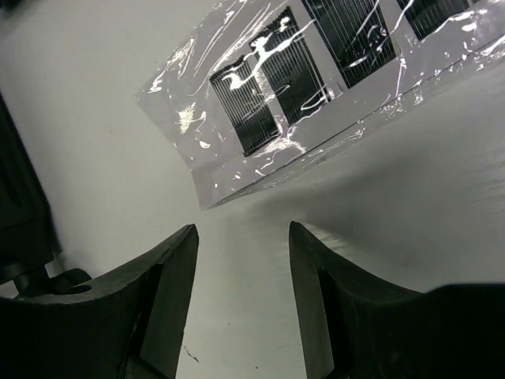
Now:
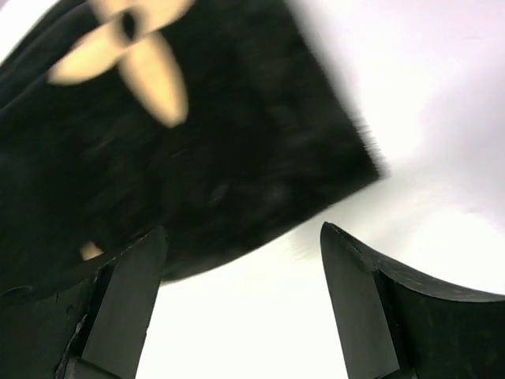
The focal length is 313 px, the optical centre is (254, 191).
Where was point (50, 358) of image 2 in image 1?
on the gripper
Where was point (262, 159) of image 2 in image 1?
out of view
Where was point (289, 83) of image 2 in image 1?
out of view
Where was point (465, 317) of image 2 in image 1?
on the gripper
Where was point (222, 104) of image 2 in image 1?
out of view
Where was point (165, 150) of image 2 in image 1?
out of view
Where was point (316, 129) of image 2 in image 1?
out of view
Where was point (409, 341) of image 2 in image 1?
on the gripper
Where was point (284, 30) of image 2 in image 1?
out of view
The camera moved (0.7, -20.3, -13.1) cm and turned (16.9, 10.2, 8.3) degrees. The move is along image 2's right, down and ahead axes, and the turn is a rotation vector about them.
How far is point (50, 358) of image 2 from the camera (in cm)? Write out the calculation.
In image 1: it moves with the camera, so can't triangulate
Depth by eye ≈ 6.6 cm
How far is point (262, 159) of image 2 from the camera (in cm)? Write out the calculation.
In image 1: out of view, so can't triangulate
Depth by eye ≈ 23.2 cm
